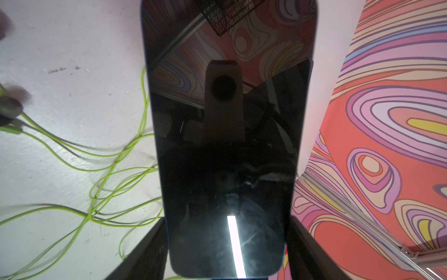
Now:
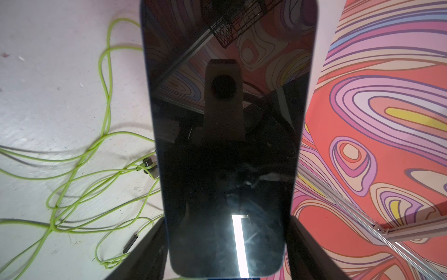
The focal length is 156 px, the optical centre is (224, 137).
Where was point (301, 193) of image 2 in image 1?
[317, 207]
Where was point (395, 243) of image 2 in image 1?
[427, 269]
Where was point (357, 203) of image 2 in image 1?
[380, 221]
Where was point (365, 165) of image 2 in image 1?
[387, 180]
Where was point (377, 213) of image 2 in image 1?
[404, 234]
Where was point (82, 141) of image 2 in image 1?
[121, 140]
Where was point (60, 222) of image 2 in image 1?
[95, 213]
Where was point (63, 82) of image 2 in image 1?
[114, 89]
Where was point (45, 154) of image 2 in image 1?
[92, 149]
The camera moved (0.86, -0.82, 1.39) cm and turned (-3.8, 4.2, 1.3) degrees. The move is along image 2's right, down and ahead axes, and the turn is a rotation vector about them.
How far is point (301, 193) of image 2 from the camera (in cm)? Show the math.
Match in image 1: (317, 207)
Lens distortion: small, but non-square pixels can throw off triangulation
Depth by eye ~ 76.3 cm
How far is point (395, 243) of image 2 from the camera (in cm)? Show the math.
Match in image 1: (427, 269)
Lens distortion: small, but non-square pixels can throw off triangulation
Depth by eye ~ 59.4 cm
